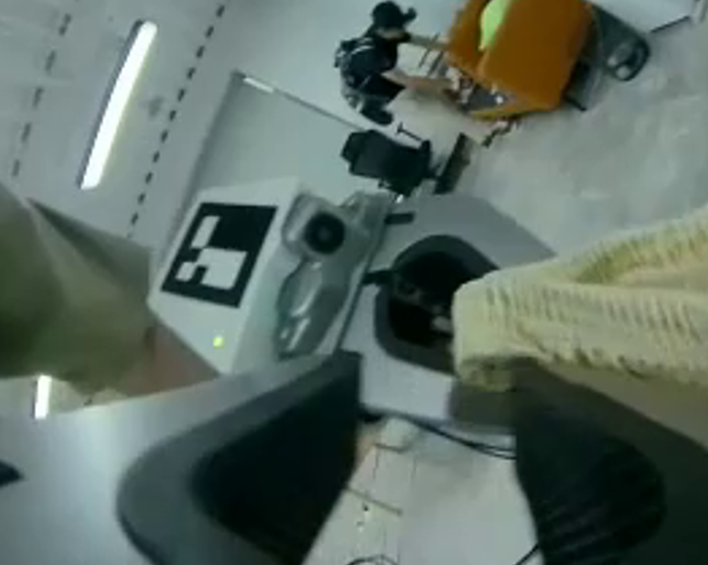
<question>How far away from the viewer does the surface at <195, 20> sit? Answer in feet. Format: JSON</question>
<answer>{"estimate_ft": 10.2}</answer>
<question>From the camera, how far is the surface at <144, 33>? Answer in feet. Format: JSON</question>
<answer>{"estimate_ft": 7.0}</answer>
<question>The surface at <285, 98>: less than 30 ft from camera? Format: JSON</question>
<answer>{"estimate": true}</answer>
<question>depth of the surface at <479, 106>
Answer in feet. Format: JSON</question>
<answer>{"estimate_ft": 7.1}</answer>
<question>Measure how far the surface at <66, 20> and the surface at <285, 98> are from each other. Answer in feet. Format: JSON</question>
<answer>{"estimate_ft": 7.3}</answer>
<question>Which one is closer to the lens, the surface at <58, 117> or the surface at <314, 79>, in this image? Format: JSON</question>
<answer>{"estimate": "surface at <58, 117>"}</answer>
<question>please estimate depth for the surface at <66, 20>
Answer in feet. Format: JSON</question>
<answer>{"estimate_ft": 6.1}</answer>
